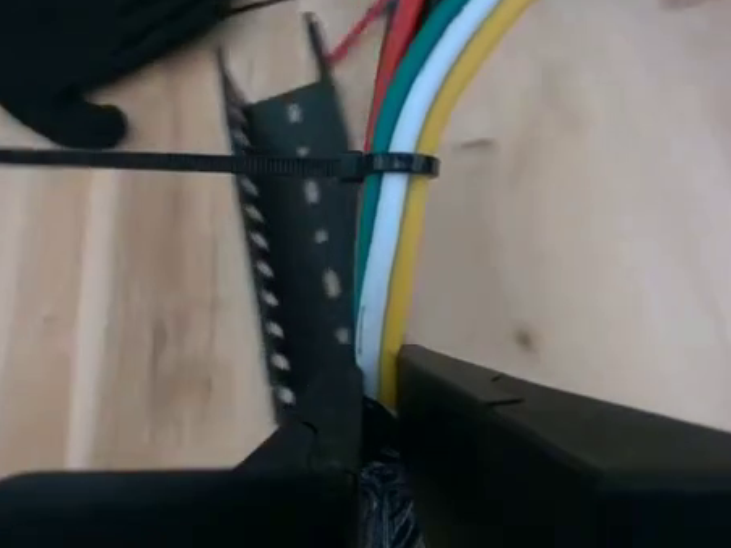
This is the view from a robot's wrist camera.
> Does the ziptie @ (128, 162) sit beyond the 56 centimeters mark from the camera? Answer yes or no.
No.
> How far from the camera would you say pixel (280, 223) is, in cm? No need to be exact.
26
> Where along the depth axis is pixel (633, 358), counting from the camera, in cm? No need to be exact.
21
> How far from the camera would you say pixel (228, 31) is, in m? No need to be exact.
0.31
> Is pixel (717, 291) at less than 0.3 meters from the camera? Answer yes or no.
Yes.
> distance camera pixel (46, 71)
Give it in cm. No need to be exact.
31
